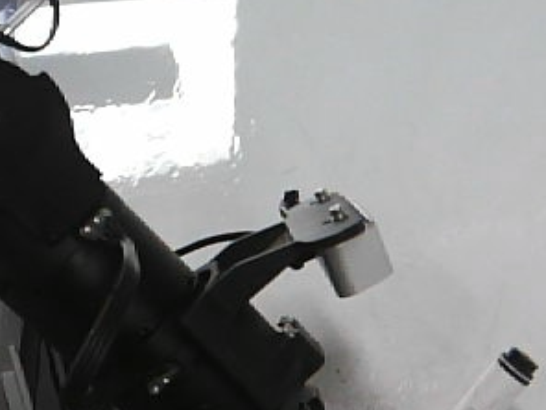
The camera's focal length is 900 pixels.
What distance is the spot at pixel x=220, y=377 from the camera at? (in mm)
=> About 318 millimetres.
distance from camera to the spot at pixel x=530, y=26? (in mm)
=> About 475 millimetres.
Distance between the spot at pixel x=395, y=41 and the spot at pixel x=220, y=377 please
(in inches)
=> About 11.2 inches.
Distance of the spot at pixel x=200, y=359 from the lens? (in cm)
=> About 31.6 centimetres.
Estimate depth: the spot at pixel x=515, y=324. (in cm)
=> About 39.6 centimetres.
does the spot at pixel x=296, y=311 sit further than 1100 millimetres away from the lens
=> No.
